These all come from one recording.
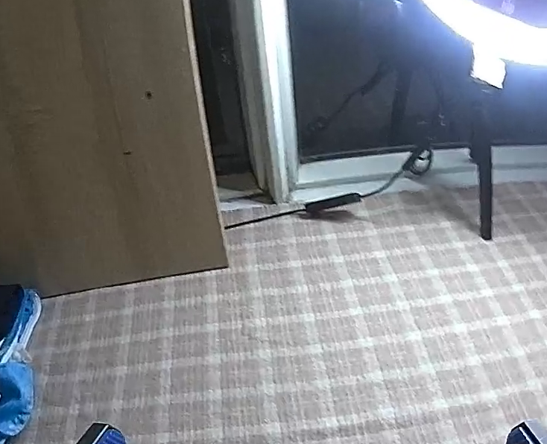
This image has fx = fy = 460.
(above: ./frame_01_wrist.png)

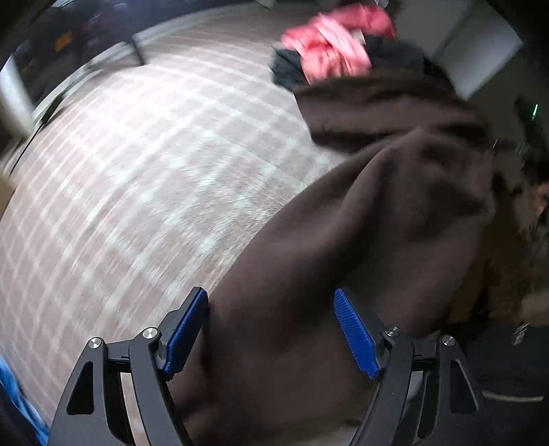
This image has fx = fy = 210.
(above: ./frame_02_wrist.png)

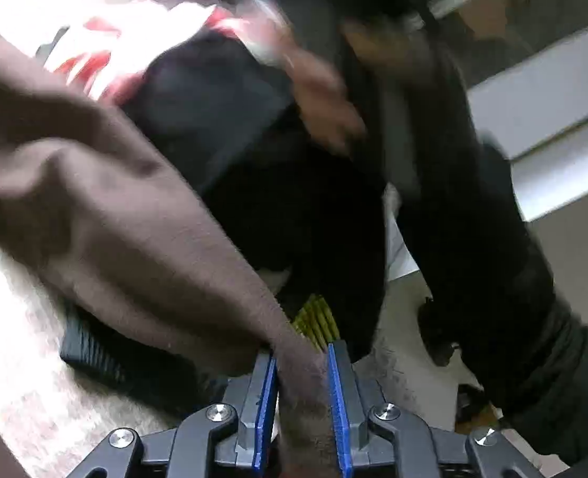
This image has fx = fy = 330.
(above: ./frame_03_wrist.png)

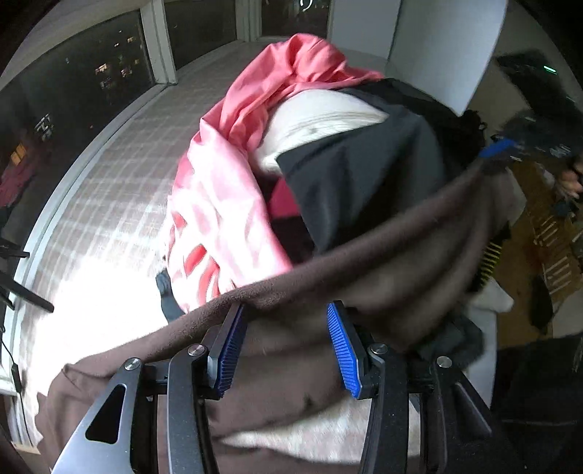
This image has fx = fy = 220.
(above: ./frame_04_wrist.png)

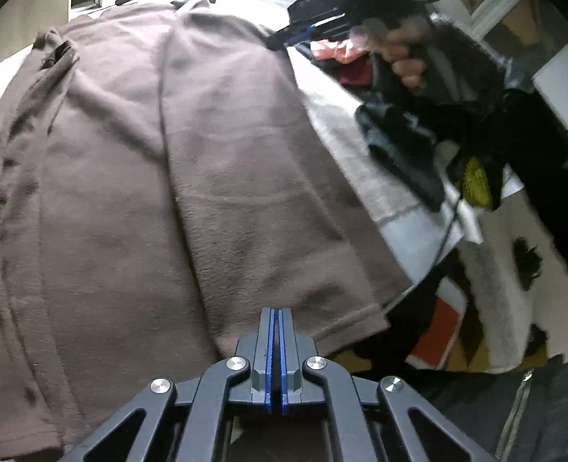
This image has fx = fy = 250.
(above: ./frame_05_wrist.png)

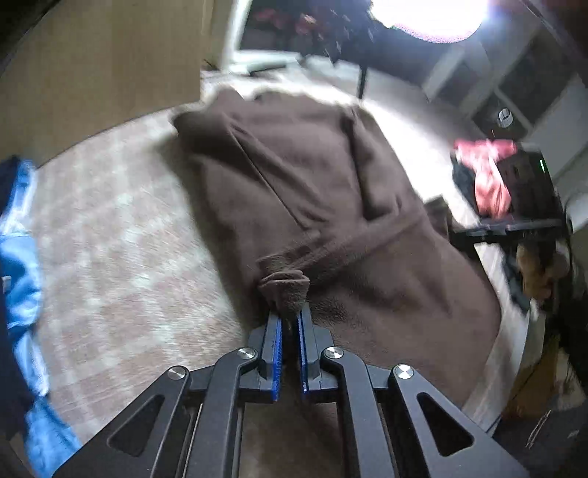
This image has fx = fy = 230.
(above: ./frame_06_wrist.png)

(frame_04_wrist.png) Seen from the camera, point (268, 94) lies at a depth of 196 mm.
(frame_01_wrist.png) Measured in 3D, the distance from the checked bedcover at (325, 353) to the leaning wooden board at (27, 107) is 386 mm.
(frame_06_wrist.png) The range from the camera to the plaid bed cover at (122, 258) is 143 mm.
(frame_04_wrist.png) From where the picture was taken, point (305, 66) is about 195 mm away.
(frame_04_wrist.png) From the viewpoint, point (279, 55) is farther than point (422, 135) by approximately 74 mm.
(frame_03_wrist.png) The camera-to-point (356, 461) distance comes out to 62 mm.
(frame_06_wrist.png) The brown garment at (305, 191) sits 187 mm from the camera.
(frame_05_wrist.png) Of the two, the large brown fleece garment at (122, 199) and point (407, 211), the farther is point (407, 211).
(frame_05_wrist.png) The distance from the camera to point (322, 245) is 158 mm.
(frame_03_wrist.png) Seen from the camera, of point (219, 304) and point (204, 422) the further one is point (219, 304).
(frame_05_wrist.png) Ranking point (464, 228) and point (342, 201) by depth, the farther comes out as point (464, 228).
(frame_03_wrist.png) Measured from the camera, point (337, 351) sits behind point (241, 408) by 30 mm.
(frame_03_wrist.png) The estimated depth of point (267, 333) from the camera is 116 mm.
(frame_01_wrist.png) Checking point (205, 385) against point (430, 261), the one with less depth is point (205, 385).
